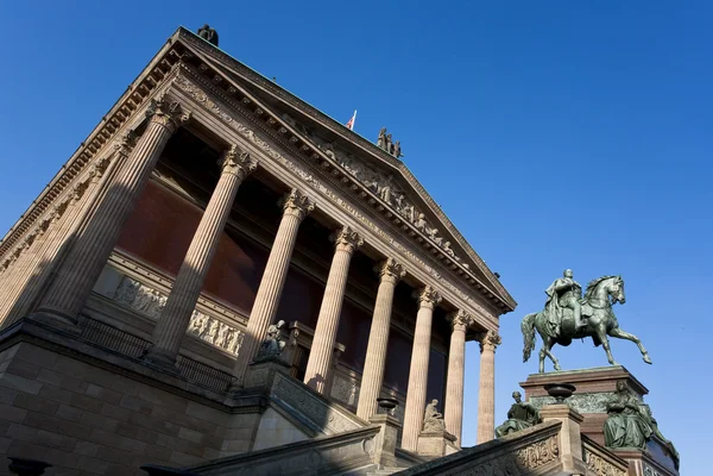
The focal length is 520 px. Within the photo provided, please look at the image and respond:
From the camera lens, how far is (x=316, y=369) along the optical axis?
61.4ft

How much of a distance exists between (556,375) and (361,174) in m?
14.7

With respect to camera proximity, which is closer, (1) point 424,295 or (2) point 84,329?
(2) point 84,329

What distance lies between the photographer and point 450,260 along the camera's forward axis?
2686 cm

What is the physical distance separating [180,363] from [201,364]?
686 millimetres

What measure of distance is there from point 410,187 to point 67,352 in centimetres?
1781

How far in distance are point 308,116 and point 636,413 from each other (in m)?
16.1

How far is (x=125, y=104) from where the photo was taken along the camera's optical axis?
1977cm

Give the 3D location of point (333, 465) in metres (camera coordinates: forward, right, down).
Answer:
(10.31, -0.46, 4.49)

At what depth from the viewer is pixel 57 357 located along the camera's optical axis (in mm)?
12680

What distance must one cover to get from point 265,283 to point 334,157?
683cm

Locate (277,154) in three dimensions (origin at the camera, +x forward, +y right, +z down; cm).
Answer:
(2033, -307, -326)

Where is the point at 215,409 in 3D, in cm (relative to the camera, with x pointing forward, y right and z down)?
(1493, -402, 491)

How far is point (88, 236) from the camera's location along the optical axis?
573 inches

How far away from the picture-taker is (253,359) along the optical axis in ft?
53.0

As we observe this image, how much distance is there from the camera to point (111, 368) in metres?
13.4

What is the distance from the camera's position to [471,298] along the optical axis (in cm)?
2844

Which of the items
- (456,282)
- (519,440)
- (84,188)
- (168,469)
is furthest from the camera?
(456,282)

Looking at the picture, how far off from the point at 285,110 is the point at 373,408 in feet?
40.2

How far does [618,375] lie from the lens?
1074cm

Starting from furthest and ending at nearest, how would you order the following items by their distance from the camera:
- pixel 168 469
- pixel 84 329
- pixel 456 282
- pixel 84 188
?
pixel 456 282, pixel 84 188, pixel 84 329, pixel 168 469
